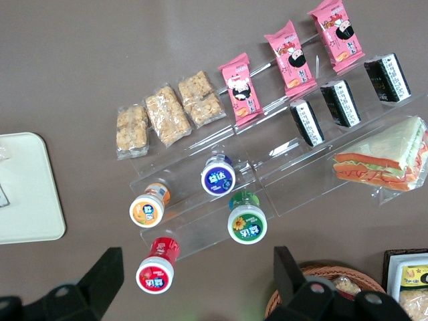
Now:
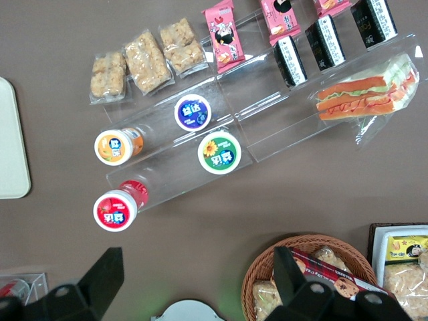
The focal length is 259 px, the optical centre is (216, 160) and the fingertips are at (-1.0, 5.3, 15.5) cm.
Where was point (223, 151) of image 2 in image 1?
[251, 225]
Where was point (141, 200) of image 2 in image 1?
[174, 258]
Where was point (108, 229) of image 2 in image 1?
[149, 292]
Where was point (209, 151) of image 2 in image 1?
[238, 226]
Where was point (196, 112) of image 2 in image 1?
[222, 179]
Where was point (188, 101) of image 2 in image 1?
[214, 170]
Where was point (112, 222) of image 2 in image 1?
[153, 286]
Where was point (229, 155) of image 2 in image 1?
[256, 228]
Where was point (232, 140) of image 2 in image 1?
[258, 215]
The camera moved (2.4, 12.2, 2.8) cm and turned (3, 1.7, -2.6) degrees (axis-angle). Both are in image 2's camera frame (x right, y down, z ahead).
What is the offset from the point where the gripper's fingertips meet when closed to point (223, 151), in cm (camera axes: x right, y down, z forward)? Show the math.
In image 1: (251, 225)
Lens distortion: small
Corrected for the turn = (251, 225) rotated by (-3, -1.7, 2.6) degrees = (240, 241)
Parallax in y = 241 - 151 = 90 px
Pixels from centre = 241 - 160 = 81 px
Depth = (focal length · move down - pixels from centre · move ahead) / parallax = (259 · 12.2 - 81 · 2.8) / 90 = (3159.8 - 226.8) / 90 = 2933 / 90 = 32.6 cm
Right of the camera = (x - centre x) · depth / focal length = (223 - 216) · 32.6 / 259 = 0.9 cm
Down from the camera = (y - centre y) · depth / focal length = (151 - 160) · 32.6 / 259 = -1.1 cm
Offset = (right, down, depth) - fingertips = (0.9, -1.1, 32.6) - (-1.0, 5.3, 15.5) = (1.9, -6.4, 17.1) cm
Would closing now pinch that exact spot? no
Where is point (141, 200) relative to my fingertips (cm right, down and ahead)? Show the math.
In image 1: (174, 258)
Lens distortion: small
Corrected for the turn = (174, 258) rotated by (-3, -1.7, 2.6) degrees = (160, 272)
Parallax in y = 272 - 200 = 72 px
Pixels from centre = 272 - 160 = 112 px
Depth = (focal length · move down - pixels from centre · move ahead) / parallax = (259 · 12.2 - 112 · 2.8) / 72 = (3159.8 - 313.6) / 72 = 2846.2 / 72 = 39.5 cm
Right of the camera ≈ -11.6 cm
Down from the camera ≈ 6.2 cm
Offset = (right, down, depth) - fingertips = (-11.6, 6.2, 39.5) - (-1.0, 5.3, 15.5) = (-10.6, 0.9, 24.0) cm
Would closing now pinch that exact spot? no
